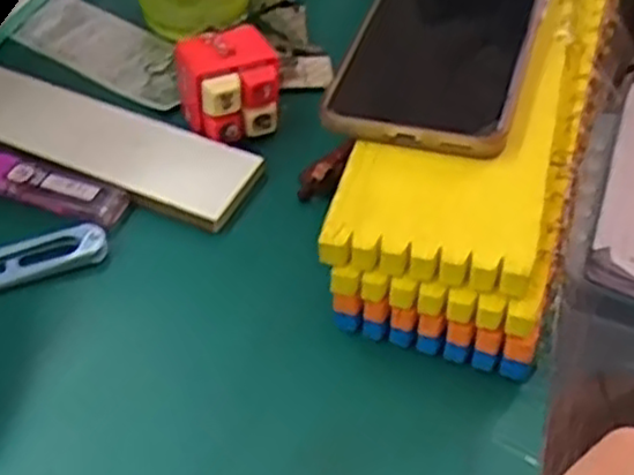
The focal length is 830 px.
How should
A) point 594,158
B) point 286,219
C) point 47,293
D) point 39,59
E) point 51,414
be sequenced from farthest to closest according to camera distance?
point 594,158 → point 39,59 → point 286,219 → point 47,293 → point 51,414

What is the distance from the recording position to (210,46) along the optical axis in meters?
0.407

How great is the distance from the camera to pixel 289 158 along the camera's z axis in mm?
416

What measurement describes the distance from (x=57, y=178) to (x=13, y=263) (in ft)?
0.161

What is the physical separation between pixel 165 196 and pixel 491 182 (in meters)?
0.148

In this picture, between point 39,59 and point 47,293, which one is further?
point 39,59

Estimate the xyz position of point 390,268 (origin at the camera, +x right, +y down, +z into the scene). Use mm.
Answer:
(28, 12, 321)

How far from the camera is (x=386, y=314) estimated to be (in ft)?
1.097

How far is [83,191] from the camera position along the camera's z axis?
38.1 centimetres

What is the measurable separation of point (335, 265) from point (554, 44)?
168 millimetres

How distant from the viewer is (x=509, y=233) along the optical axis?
319 millimetres

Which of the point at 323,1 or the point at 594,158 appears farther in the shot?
the point at 594,158

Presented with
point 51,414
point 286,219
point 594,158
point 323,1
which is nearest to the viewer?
point 51,414

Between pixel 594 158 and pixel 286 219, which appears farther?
pixel 594 158

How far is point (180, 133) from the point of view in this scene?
414 mm

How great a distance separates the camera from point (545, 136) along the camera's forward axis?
0.354 metres

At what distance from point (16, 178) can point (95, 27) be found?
0.466 feet

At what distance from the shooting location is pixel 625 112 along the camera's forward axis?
0.855 metres

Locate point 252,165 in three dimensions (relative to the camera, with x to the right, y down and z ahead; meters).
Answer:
(-0.031, -0.035, 0.402)

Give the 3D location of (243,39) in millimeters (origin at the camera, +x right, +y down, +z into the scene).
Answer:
(-36, -96, 404)

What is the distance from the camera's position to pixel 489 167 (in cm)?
34.5

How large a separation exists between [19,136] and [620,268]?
531mm

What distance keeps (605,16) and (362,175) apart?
199 mm
